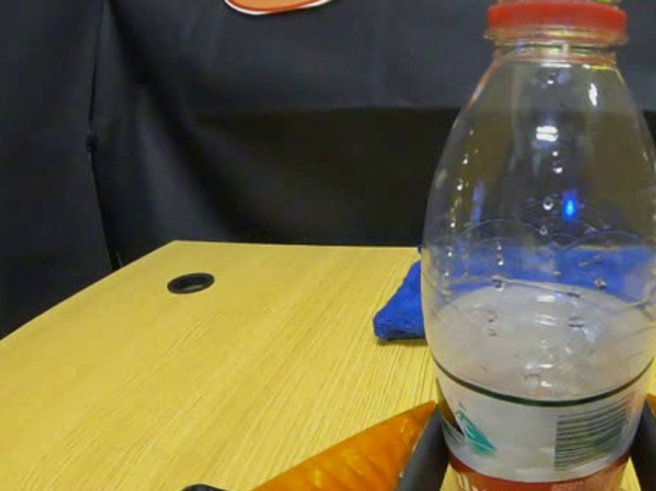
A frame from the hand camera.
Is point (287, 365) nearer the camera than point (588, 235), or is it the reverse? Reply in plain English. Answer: Point (588, 235) is in front.
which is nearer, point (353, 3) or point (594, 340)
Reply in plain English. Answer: Point (594, 340) is closest.
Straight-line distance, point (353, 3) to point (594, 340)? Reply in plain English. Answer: Approximately 20.3in.
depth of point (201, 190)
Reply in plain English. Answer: Maybe 25.9in.
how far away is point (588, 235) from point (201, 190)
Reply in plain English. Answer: Somewhere around 25.1in.
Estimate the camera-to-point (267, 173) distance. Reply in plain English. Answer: Roughly 23.1in from the viewpoint.
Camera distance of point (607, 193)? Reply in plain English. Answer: I'd estimate 2.8in.
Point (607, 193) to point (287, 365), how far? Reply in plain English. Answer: I'd say 10.8in.
